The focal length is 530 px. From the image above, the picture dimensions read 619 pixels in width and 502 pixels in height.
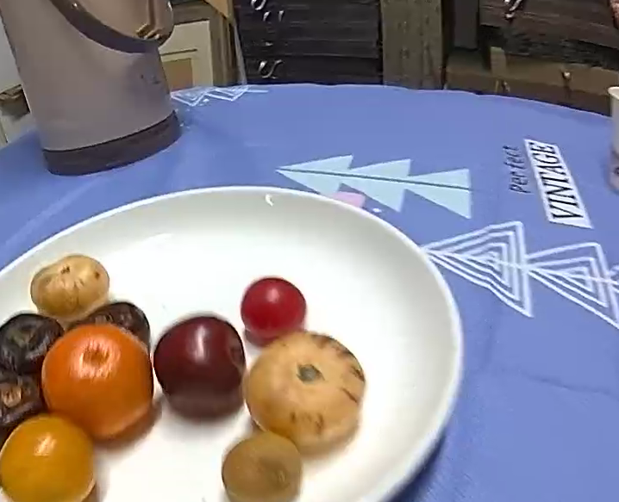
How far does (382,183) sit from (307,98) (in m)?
0.239

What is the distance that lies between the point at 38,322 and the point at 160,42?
367 millimetres

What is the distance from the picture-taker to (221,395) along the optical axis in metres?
0.206

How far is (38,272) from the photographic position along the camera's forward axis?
0.270 m

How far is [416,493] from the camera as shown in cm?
19.0

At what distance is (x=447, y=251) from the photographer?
0.336 meters

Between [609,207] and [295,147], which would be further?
[295,147]

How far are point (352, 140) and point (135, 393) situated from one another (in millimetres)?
367

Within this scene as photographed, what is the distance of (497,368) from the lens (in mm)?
247

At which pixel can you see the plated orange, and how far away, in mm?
[96,377], 189 mm

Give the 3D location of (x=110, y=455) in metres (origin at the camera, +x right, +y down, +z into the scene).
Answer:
(-0.082, 0.086, 0.199)

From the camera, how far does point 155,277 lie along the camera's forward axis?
0.309 metres

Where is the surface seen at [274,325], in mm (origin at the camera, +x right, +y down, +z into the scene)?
(-16, 34, 241)

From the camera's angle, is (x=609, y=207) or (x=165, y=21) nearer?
(x=609, y=207)

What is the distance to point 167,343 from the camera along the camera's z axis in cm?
20.6

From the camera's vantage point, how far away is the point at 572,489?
0.186 metres

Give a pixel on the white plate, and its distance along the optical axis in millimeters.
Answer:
(347,236), 301 millimeters

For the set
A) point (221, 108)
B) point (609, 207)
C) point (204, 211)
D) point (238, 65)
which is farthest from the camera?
point (238, 65)

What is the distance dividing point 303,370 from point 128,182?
33.2cm

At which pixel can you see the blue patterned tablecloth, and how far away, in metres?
(607, 425), 0.212 metres
